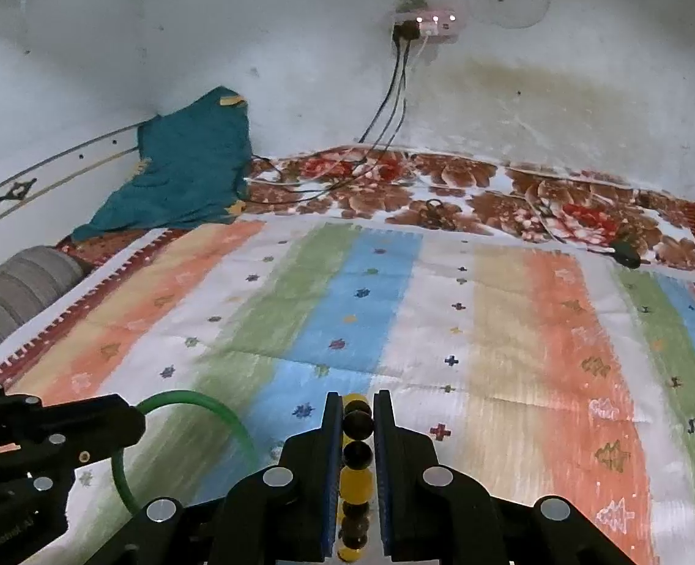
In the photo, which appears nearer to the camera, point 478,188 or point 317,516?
point 317,516

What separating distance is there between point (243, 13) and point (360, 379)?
3.604ft

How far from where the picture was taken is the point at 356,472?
10.9 cm

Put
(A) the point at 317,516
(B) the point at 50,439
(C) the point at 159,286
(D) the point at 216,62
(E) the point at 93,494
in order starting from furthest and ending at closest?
(D) the point at 216,62
(C) the point at 159,286
(E) the point at 93,494
(B) the point at 50,439
(A) the point at 317,516

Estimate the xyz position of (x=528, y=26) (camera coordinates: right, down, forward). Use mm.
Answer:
(435, -651, 697)

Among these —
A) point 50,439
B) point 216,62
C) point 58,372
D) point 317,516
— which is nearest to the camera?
point 317,516

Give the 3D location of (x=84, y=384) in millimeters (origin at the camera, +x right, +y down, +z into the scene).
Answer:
(-356, 128, 403)

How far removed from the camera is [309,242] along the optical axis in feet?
2.321

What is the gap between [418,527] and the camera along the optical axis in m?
0.064

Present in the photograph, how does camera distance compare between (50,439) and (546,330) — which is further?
(546,330)

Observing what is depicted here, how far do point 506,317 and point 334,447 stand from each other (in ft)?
1.497

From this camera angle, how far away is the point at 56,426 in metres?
0.104

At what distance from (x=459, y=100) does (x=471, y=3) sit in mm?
275

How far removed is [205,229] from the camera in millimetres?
795

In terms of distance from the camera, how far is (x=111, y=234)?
803 millimetres

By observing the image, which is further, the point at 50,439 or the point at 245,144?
the point at 245,144

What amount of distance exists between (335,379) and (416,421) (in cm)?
10.6

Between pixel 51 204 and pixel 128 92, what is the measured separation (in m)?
0.486

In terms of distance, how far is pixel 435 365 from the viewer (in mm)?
417

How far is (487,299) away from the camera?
1.726ft

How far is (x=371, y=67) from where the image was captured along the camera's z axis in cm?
89.4

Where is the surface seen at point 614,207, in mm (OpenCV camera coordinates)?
(637, -196, 730)

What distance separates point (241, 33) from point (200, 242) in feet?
2.307
